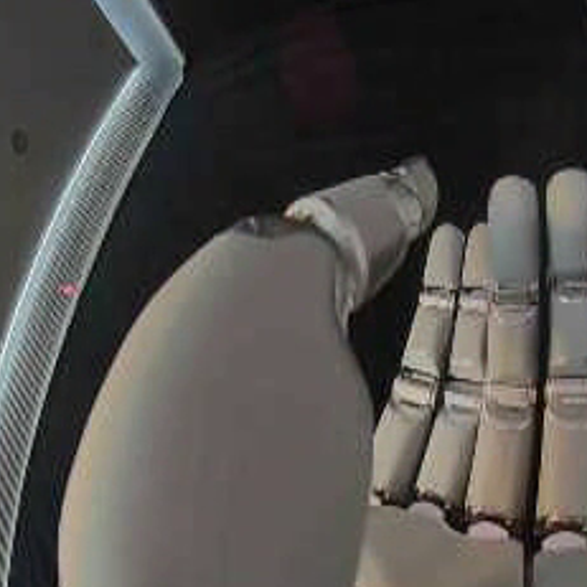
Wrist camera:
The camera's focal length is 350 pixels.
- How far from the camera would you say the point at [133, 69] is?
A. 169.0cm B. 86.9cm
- A.
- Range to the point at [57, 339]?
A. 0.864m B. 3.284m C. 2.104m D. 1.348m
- D.
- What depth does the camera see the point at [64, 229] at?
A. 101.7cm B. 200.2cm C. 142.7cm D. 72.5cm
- C.
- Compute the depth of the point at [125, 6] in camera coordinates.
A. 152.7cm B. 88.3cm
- A.
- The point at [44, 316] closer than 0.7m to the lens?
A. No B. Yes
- A.
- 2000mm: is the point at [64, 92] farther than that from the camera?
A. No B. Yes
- A.
